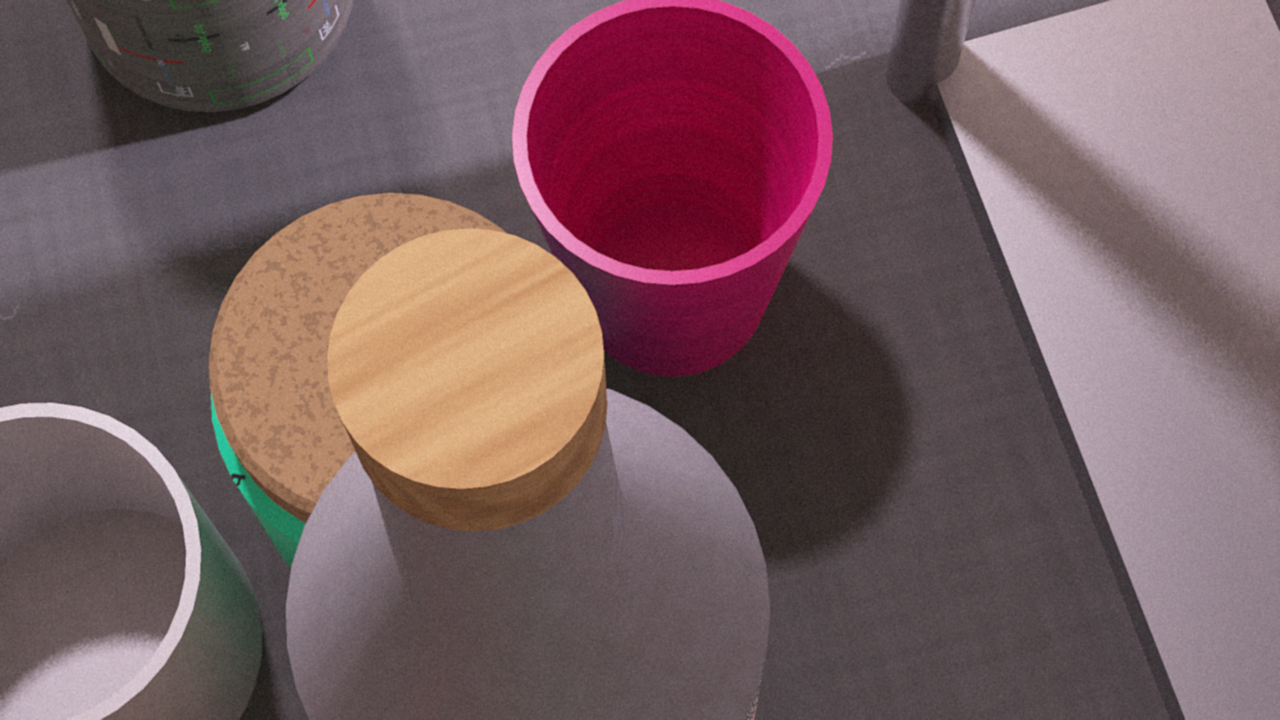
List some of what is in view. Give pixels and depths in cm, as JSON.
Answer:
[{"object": "bottle", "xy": [513, 515], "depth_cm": 25.0}]

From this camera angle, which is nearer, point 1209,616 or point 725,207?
point 1209,616

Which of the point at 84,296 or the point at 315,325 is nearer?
the point at 315,325

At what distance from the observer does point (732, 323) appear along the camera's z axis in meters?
0.522

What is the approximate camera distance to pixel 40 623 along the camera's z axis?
53.7cm

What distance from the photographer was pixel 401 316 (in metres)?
0.244

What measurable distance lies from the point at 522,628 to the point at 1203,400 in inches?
11.48

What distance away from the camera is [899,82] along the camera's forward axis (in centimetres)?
57.8

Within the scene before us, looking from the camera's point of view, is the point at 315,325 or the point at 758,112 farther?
the point at 758,112

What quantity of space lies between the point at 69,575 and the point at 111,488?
0.090ft

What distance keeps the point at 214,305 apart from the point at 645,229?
0.365ft

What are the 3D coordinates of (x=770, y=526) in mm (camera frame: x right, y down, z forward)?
(32, 41, 547)

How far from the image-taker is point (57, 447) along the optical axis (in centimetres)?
49.9

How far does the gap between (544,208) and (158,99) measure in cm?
14.7

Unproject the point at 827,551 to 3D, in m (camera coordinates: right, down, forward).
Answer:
(0.046, 0.047, 0.545)

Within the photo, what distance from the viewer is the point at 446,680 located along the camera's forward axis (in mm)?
308

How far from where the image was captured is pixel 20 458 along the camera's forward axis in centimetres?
50.1

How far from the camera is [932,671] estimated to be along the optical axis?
0.534 metres
